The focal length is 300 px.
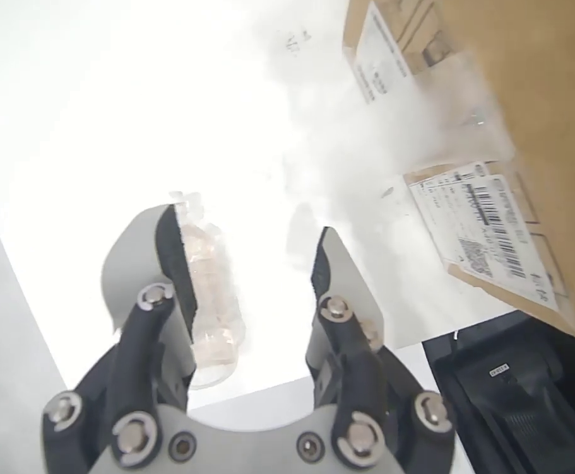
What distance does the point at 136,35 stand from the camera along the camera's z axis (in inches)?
11.37

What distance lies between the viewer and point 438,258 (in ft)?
0.995

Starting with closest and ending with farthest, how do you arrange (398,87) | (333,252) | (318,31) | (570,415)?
(333,252)
(398,87)
(318,31)
(570,415)

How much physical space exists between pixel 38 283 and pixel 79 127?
0.643ft

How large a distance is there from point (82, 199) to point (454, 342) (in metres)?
0.749

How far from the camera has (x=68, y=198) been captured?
0.314 meters

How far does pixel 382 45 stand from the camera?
7.81 inches

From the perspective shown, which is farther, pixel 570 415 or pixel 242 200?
pixel 570 415

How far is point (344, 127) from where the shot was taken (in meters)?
0.293

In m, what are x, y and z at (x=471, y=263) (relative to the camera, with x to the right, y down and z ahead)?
(0.135, 0.019, 0.235)

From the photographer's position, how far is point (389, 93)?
0.229 metres

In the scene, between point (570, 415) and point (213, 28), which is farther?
point (570, 415)

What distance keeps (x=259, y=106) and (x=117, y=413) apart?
28.7cm

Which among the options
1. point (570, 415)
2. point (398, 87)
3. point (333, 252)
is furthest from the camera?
point (570, 415)

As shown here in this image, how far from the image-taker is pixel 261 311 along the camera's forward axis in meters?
0.319

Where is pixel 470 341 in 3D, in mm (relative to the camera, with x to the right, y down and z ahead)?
(392, 225, 681)

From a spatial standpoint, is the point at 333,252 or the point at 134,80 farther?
the point at 134,80

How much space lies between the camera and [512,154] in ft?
0.452

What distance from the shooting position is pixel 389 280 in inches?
12.14

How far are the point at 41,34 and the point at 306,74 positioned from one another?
0.302m

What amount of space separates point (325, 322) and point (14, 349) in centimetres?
145.1

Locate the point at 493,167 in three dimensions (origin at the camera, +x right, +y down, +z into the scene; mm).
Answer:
(100, -34, 155)

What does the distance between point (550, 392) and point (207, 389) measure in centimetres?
71.3
